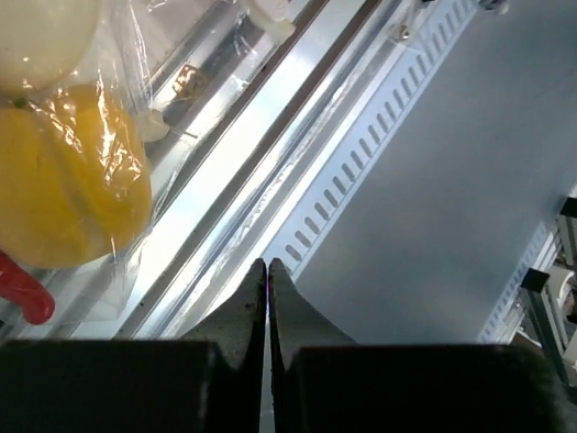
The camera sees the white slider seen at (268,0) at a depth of 7 in.
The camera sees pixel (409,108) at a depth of 13 in.
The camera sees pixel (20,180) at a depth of 5 in.
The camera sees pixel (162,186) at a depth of 8 in.
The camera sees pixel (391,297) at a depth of 15 in.
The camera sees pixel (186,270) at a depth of 9 in.
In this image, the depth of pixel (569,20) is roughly 19 in.
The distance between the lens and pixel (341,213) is 12 in.
